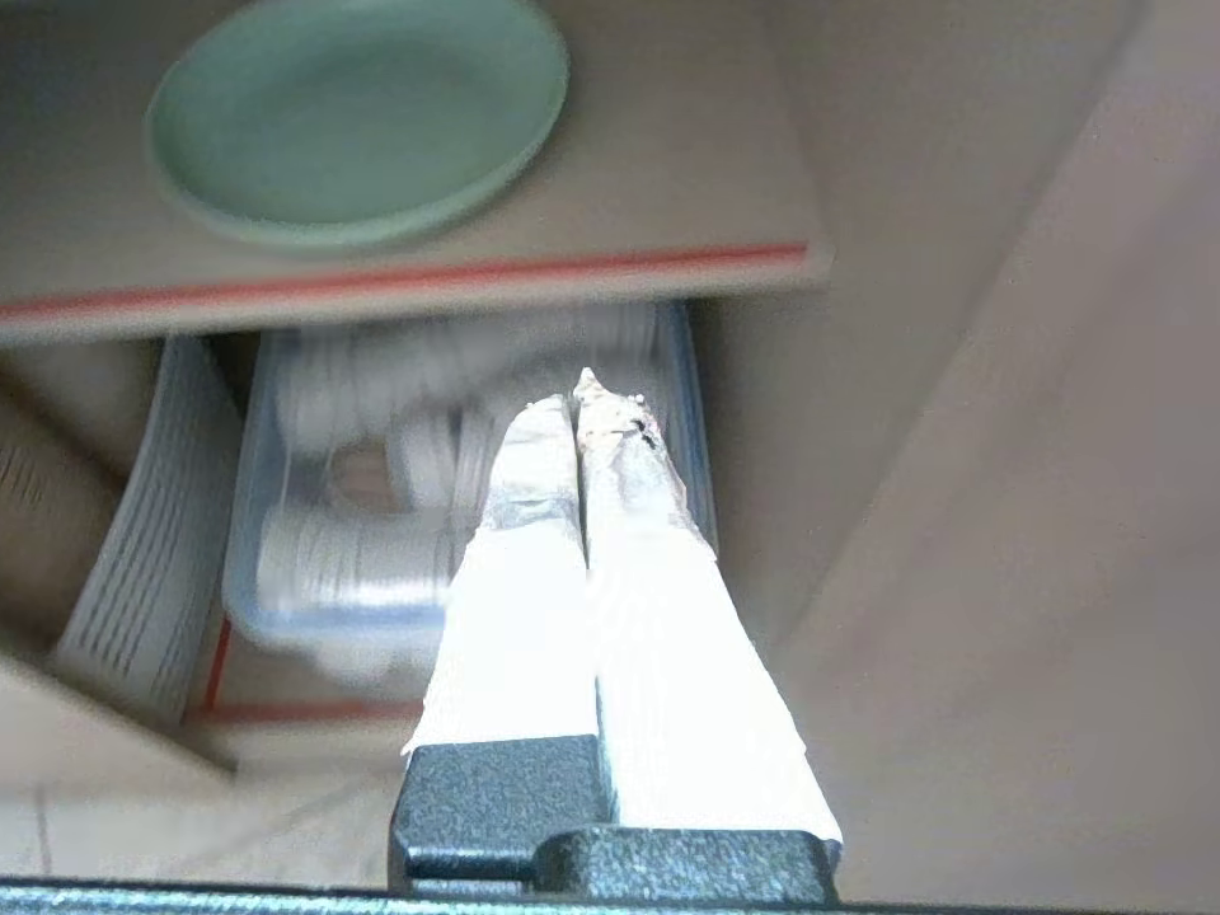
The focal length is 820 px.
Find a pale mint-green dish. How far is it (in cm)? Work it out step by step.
Pixel: (355, 112)
Opposite edges: (146, 123), (553, 123)
Span in pixels = 553 - 146 = 407 px
Real span: about 20.2 cm
Depth = focal length * real span / span in pixels = 820 * 20.2 / 407 = 40.7 cm
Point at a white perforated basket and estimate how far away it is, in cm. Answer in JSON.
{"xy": [128, 646], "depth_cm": 59.1}
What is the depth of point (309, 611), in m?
0.51
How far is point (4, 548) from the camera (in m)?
0.51
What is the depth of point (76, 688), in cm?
48.1
